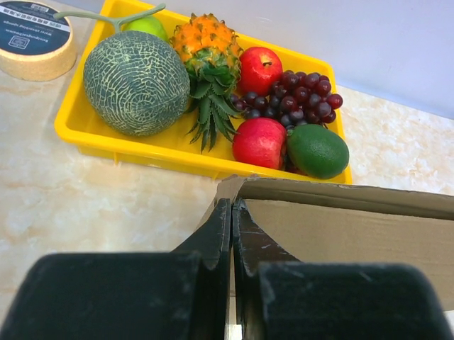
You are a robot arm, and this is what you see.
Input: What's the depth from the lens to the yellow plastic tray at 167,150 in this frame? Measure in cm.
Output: Roughly 31.2 cm
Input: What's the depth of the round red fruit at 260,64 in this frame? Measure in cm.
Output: Roughly 41.6 cm
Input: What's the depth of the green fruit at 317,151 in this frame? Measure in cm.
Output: Roughly 32.8 cm
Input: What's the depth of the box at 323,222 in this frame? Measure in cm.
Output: Roughly 20.5 cm
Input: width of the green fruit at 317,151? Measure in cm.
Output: Roughly 8.1 cm
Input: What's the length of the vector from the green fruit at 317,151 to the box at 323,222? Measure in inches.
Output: Roughly 5.6 in
